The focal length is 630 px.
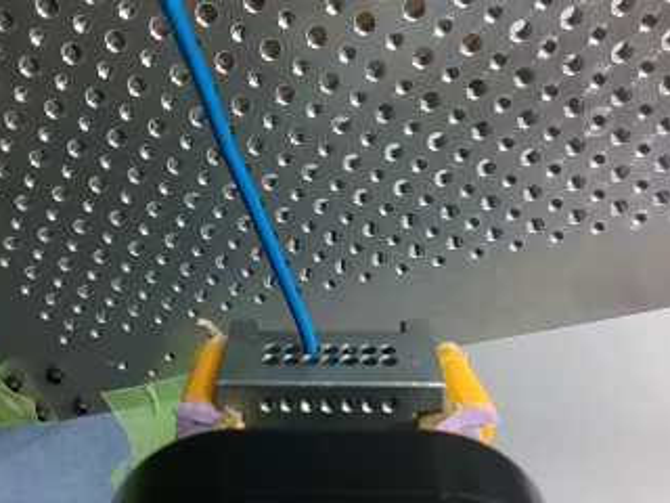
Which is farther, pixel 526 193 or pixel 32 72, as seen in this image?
pixel 526 193

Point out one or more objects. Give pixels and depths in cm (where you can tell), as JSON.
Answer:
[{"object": "bench", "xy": [524, 156], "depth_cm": 28.5}, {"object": "grey connector", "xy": [327, 403], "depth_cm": 10.2}, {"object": "blue cable", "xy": [237, 166]}]

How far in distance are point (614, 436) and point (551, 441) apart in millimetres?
40

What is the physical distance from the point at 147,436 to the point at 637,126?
328 mm

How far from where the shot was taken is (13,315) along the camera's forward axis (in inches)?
13.69

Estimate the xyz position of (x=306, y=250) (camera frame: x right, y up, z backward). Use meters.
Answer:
(-0.014, 0.001, -0.316)

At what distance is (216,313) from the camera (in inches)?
13.45

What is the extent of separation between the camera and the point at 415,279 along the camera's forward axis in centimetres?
32.8

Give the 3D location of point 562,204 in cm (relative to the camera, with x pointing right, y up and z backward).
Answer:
(10.6, 2.2, -29.9)

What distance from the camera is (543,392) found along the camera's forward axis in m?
0.389

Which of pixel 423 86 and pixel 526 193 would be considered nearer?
pixel 423 86

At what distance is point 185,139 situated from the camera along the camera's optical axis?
285mm

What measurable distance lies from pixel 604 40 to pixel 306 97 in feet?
0.389

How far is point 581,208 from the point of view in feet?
0.981

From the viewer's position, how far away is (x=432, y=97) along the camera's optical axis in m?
0.269

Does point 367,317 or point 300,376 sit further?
point 367,317

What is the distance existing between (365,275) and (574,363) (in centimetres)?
14.2

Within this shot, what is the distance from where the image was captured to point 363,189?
11.63 inches
